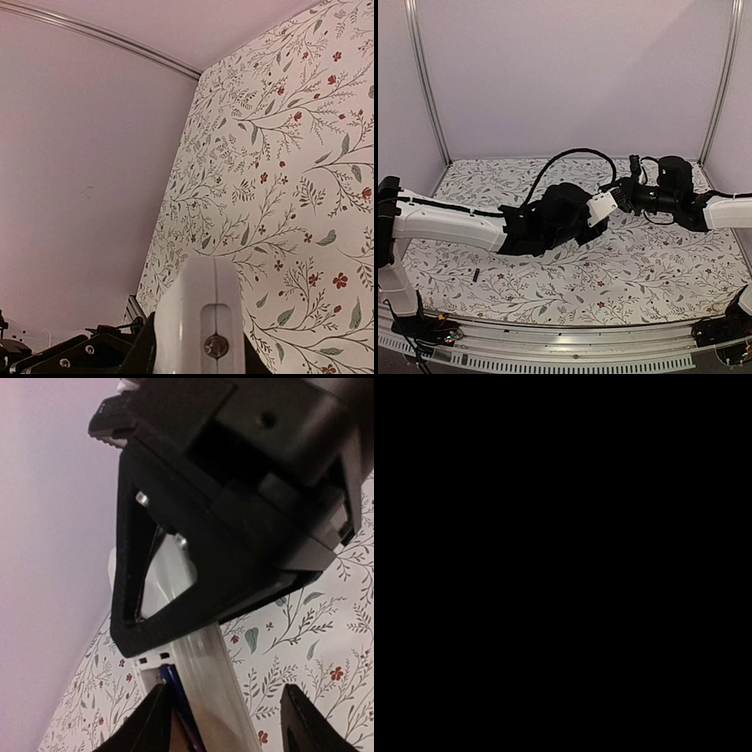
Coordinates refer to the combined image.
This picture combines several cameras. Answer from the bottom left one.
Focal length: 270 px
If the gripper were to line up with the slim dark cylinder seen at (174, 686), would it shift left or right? From what I can see, left.
